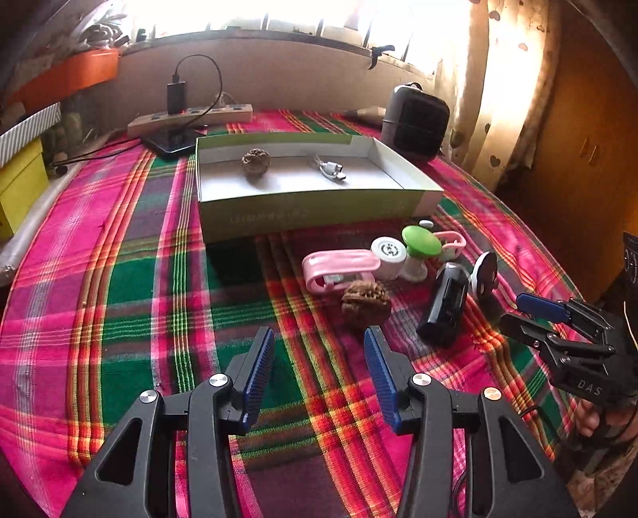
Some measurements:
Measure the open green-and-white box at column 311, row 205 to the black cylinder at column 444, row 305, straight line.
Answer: 11.8 centimeters
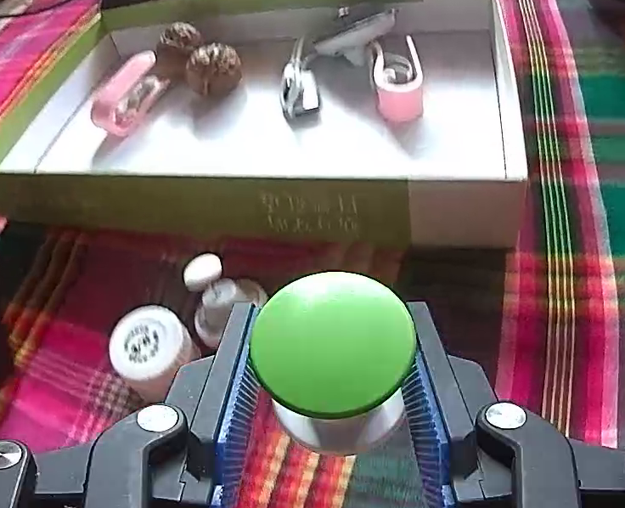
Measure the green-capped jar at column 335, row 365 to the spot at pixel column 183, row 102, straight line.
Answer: 20.7 centimeters
